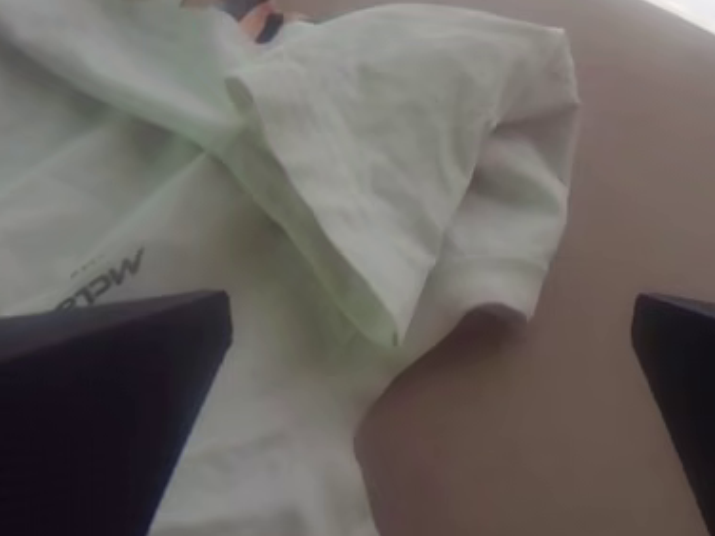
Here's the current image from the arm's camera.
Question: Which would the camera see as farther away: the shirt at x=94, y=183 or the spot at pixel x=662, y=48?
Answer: spot at pixel x=662, y=48

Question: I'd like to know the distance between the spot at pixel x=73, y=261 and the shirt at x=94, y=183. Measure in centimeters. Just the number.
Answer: 4.6

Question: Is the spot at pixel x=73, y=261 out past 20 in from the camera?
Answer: No

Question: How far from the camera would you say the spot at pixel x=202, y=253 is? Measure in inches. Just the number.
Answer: 12.2

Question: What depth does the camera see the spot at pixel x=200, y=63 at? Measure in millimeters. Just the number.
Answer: 354

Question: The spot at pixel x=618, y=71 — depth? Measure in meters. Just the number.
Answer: 0.395

